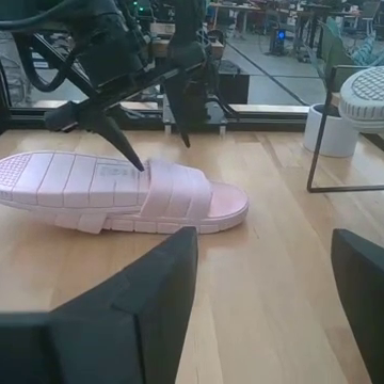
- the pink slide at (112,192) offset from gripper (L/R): left by 14.0 centimetres
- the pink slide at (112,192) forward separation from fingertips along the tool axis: 24.5 centimetres
